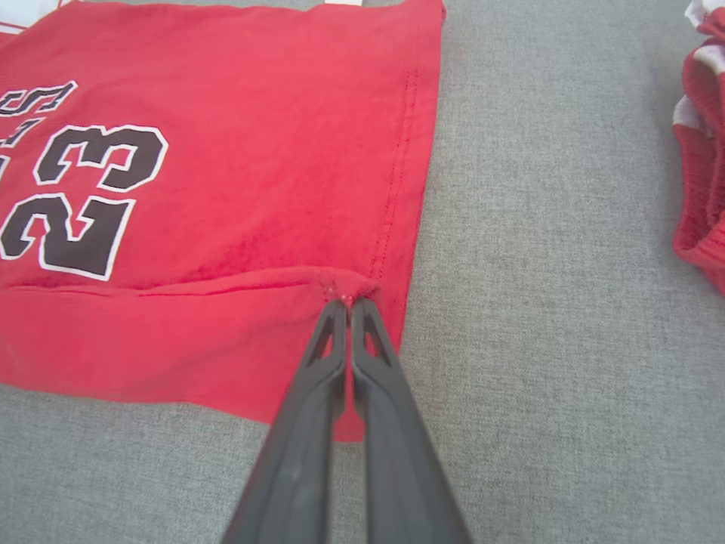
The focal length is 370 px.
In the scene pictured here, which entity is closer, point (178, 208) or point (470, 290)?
point (470, 290)

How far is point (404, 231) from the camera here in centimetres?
17.4

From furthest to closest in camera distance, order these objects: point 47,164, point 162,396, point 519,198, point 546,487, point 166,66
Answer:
point 166,66, point 47,164, point 519,198, point 162,396, point 546,487

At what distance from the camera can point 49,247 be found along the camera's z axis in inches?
7.50

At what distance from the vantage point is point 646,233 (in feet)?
0.560

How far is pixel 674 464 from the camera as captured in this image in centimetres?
13.3

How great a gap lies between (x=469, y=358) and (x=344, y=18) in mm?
228

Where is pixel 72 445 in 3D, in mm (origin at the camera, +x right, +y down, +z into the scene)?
(-131, 78, 157)

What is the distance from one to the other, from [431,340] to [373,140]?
111 millimetres

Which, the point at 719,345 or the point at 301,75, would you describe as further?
the point at 301,75

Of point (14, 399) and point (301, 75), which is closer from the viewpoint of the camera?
point (14, 399)

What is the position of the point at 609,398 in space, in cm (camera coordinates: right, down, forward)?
(10.1, 5.1, 14.4)

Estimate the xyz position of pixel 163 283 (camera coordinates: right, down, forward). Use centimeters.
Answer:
(-9.5, 0.5, 17.7)

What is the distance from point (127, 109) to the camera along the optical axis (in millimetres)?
226

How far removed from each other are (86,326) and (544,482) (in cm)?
19.6

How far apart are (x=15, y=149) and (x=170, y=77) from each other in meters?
0.104

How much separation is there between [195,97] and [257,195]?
85 millimetres

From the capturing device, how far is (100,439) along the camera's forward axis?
0.156m

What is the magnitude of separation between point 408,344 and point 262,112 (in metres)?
0.156

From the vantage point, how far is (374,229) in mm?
177

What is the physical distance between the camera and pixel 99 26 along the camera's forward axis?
10.51 inches

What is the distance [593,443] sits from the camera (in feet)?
0.456

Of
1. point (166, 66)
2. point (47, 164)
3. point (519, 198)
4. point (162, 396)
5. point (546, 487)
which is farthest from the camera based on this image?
point (166, 66)
